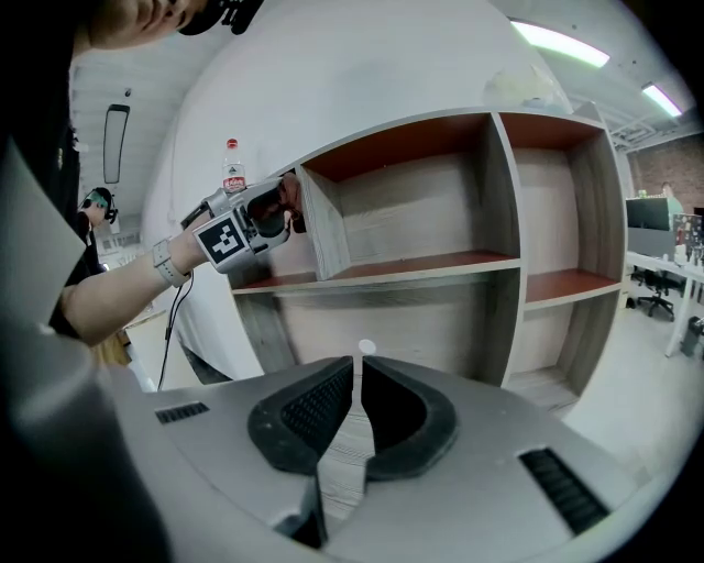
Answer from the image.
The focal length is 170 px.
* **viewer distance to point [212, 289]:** 72.8 cm.
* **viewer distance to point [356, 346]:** 45.8 cm.
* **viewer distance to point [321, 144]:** 34.4 cm.
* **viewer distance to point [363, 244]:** 37.7 cm.
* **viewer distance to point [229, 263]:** 17.9 cm.
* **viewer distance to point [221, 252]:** 16.7 cm.
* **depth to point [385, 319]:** 40.4 cm.
